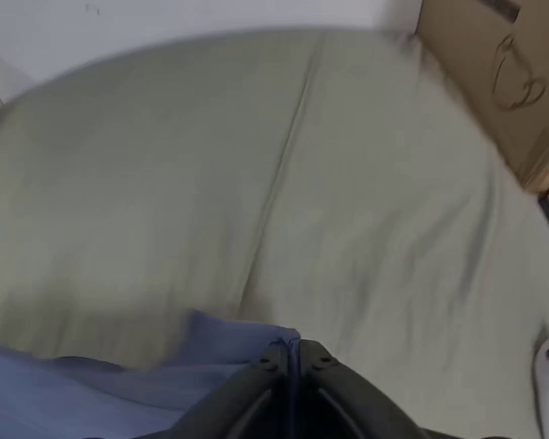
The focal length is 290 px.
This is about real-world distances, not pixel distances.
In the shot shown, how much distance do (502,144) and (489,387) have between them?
39.5 cm

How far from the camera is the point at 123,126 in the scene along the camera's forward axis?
474 millimetres

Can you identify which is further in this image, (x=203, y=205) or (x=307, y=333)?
(x=203, y=205)

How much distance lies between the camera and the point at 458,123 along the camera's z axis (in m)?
0.42

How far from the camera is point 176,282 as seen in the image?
0.30 m

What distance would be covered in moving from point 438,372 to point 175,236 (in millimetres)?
325

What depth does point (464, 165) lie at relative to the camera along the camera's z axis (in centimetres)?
36.5

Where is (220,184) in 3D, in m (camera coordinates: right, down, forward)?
(-0.071, -0.046, 0.370)

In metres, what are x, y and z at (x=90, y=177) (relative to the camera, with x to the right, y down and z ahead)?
(-0.302, -0.070, 0.409)

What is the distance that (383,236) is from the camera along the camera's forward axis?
0.31 meters

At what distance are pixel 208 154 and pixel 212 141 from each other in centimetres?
2.6

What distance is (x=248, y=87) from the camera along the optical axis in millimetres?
496

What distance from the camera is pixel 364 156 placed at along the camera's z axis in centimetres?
38.1

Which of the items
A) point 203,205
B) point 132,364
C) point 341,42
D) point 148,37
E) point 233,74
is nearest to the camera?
point 132,364

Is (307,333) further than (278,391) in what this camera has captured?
Yes

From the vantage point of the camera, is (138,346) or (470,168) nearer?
(138,346)

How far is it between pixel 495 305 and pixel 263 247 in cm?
27.7

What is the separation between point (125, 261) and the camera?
1.049ft

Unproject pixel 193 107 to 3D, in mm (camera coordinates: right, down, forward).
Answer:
(-144, -197, 475)

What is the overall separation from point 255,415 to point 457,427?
0.26m

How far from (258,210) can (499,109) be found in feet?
1.50

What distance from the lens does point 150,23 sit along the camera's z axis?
0.66 metres

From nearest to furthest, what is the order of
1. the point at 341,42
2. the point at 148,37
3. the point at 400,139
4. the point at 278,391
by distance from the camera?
the point at 278,391 < the point at 400,139 < the point at 341,42 < the point at 148,37
